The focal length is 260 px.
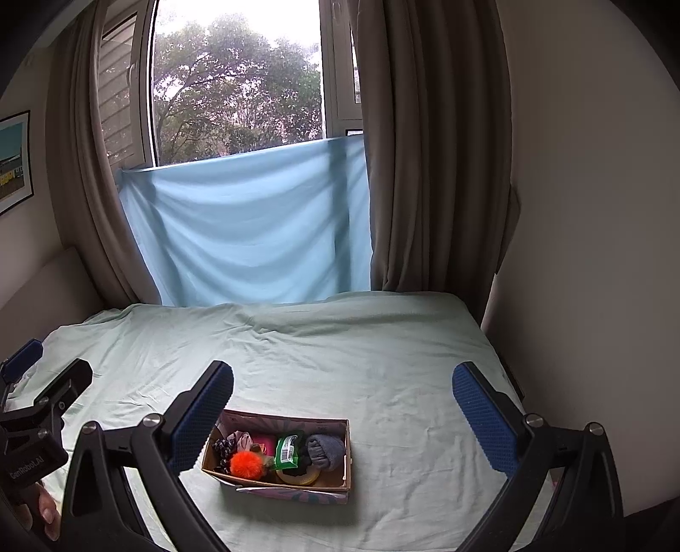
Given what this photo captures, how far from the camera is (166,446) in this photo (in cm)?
6.1

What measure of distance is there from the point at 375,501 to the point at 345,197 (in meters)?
1.048

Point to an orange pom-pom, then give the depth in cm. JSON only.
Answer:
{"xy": [247, 465], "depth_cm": 41.7}

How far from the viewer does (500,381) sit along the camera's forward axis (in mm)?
637

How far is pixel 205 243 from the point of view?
111.6 centimetres

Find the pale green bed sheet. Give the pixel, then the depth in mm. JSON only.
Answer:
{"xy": [361, 348], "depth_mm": 816}

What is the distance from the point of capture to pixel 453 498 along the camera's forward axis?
0.394 m

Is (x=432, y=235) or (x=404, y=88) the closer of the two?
(x=404, y=88)

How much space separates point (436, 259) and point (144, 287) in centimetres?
142.3

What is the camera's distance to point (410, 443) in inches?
21.15

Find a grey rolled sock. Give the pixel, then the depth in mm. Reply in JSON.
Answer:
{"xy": [325, 451], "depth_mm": 475}

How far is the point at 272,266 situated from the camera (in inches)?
47.18

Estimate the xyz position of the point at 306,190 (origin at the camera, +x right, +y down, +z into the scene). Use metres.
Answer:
(-0.147, -0.414, 1.020)

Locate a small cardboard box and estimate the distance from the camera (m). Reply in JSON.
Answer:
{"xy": [347, 446], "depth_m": 0.464}

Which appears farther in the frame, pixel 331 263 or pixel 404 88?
pixel 331 263

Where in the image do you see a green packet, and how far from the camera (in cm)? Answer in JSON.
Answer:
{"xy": [287, 451], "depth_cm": 47.8}

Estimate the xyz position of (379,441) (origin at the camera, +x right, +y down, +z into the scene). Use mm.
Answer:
(90, 366, 550)

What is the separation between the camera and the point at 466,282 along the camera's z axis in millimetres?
1061

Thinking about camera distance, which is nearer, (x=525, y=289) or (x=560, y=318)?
(x=560, y=318)

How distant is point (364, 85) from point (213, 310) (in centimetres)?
102.9

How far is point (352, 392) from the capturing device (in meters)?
0.682

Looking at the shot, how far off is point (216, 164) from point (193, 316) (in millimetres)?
657
